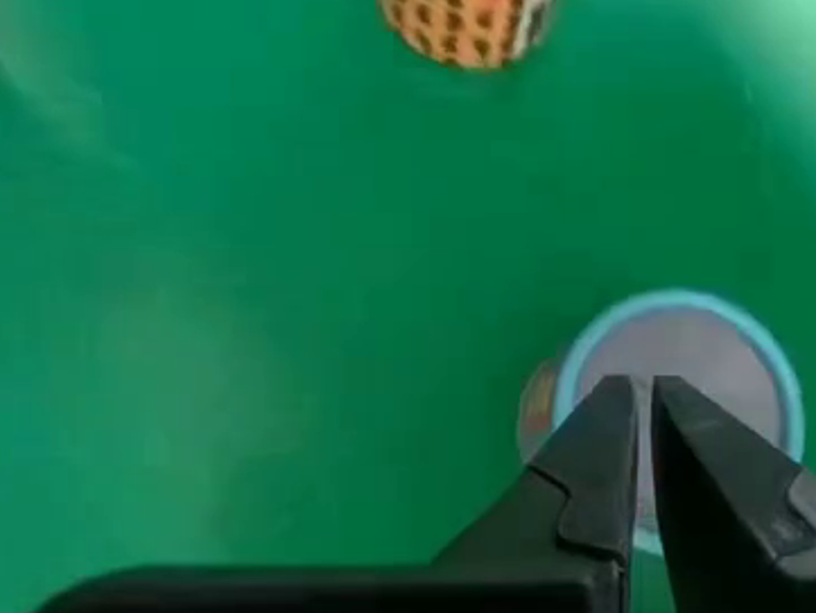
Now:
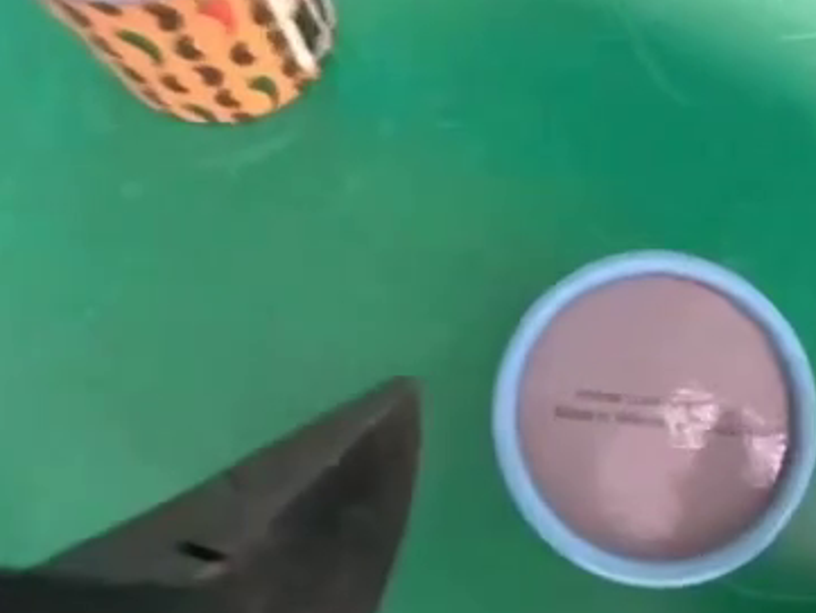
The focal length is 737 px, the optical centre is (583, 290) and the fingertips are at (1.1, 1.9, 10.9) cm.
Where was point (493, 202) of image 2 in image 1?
[606, 215]
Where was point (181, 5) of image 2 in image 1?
out of view
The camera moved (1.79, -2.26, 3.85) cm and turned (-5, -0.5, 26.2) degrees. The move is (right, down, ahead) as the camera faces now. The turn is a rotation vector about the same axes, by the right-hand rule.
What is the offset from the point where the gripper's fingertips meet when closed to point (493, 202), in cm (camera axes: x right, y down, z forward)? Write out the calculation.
Same point in image 1: (606, 215)
Lens distortion: small
Without the rotation = (606, 215) rotated by (5, 0.5, -26.2) degrees = (562, 148)
Parallax in x = 562 - 493 = 69 px
Pixels from centre = 562 - 583 = -21 px
Depth = (focal length · move right - pixels from centre · move ahead) / parallax = (737 · 1.79 - (-21) · 3.85) / 69 = (1319.23 - (-80.85)) / 69 = 1400.08 / 69 = 20.3 cm
Right of the camera = (x - centre x) · depth / focal length = (493 - 583) · 20.3 / 737 = -2.5 cm
Down from the camera = (y - centre y) · depth / focal length = (202 - 290) · 20.3 / 737 = -2.4 cm
Offset = (right, down, depth) - fingertips = (-2.5, -2.4, 20.3) - (1.1, 1.9, 10.9) = (-3.6, -4.3, 9.4) cm
Between the fingers? no
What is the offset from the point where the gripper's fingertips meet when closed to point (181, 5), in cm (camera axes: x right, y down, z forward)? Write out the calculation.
Same point in image 1: out of view, so can't triangulate
Depth ≈ 15.8 cm
Right of the camera = (x - centre x) · depth / focal length = (181 - 583) · 15.8 / 737 = -8.6 cm
Down from the camera = (y - centre y) · depth / focal length = (5 - 290) · 15.8 / 737 = -6.1 cm
Offset = (right, down, depth) - fingertips = (-8.6, -6.1, 15.8) - (1.1, 1.9, 10.9) = (-9.7, -8.0, 4.9) cm
Between the fingers? no
